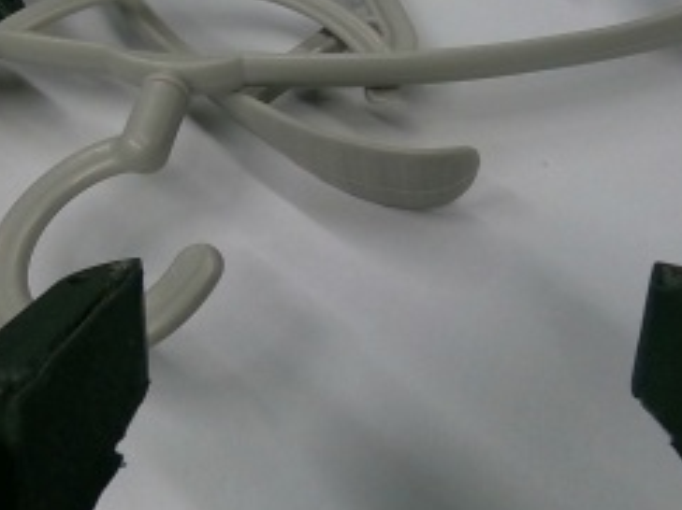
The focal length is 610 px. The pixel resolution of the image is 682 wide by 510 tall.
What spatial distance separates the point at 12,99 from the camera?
210mm

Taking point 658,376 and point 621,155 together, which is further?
point 621,155

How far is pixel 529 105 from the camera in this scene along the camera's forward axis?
0.633 ft

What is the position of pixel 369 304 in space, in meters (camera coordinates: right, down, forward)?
(0.007, 0.013, 0.163)

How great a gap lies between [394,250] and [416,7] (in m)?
0.101

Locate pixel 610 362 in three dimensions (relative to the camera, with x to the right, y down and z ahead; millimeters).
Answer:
(66, 26, 151)

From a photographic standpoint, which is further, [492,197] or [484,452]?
[492,197]

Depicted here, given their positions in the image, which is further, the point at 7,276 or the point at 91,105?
the point at 91,105

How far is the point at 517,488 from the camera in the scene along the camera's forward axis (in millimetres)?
139

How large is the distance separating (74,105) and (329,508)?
156 millimetres

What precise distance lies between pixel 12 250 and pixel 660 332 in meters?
0.161

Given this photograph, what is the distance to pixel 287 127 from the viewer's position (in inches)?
6.64

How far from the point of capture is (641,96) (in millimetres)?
192

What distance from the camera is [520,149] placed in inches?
7.27

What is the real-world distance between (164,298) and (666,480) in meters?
0.130

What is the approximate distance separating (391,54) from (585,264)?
0.084 meters

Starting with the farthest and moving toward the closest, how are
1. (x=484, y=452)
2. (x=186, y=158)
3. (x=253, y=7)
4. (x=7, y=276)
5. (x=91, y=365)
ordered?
(x=253, y=7), (x=186, y=158), (x=7, y=276), (x=484, y=452), (x=91, y=365)

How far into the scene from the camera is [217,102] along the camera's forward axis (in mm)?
190

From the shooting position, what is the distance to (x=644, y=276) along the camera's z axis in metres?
0.162

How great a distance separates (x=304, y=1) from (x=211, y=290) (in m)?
0.110

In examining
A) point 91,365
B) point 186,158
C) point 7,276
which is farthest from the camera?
point 186,158

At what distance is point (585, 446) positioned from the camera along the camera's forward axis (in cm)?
14.2

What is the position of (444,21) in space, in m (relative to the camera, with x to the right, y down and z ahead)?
(0.037, -0.083, 0.214)
